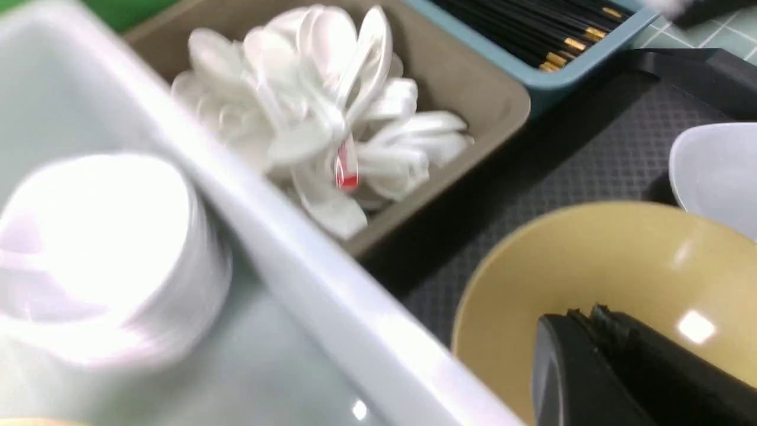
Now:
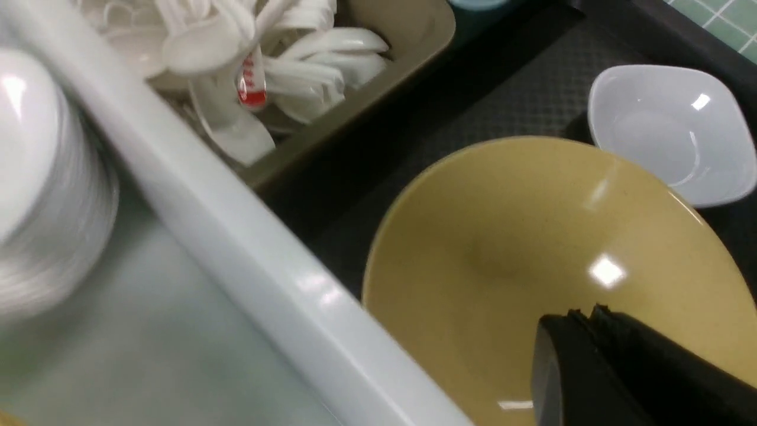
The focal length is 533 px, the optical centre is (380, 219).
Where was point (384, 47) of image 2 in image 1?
[463, 126]
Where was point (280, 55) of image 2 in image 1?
[369, 140]
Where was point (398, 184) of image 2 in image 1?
[481, 249]
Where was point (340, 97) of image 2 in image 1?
[425, 174]
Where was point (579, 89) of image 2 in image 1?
[659, 149]
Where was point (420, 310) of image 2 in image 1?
[508, 372]
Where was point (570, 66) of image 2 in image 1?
[648, 129]
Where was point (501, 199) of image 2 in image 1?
[584, 262]
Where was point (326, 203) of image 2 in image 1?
[414, 270]
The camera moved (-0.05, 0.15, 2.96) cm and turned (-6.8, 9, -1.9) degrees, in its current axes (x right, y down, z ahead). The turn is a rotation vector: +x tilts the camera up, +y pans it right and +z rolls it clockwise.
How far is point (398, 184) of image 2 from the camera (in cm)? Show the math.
Match in image 1: (481, 249)
Lens distortion: small
Without the rotation = (481, 249) rotated by (6.8, -9, 1.9) degrees = (396, 187)
Parallax in y = 187 - 184 = 3 px, too small to triangulate
Depth by eye ≈ 41.2 cm
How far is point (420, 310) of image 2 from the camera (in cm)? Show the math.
Match in image 1: (508, 372)
Lens distortion: small
Without the rotation = (508, 372) rotated by (6.8, -9, 1.9) degrees = (416, 305)
Parallax in y = 305 - 310 = -5 px, too small to triangulate
Depth by eye ≈ 32.6 cm
